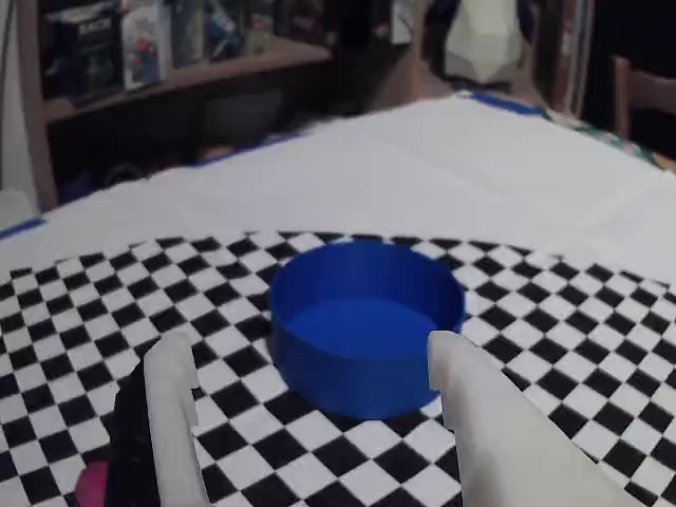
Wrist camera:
Seen from the camera, which is farther off, the spot at pixel (417, 42) or the spot at pixel (584, 340)? spot at pixel (417, 42)
depth of the spot at pixel (124, 227)
Give it in centimeters. 41.7
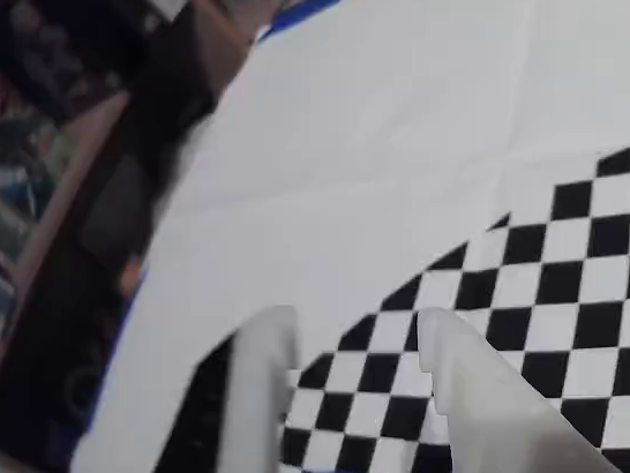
Seen from the camera, which is farther off, the spot at pixel (406, 384) or the spot at pixel (322, 21)? spot at pixel (322, 21)
depth of the spot at pixel (122, 226)
Give it in centimeters. 118.7
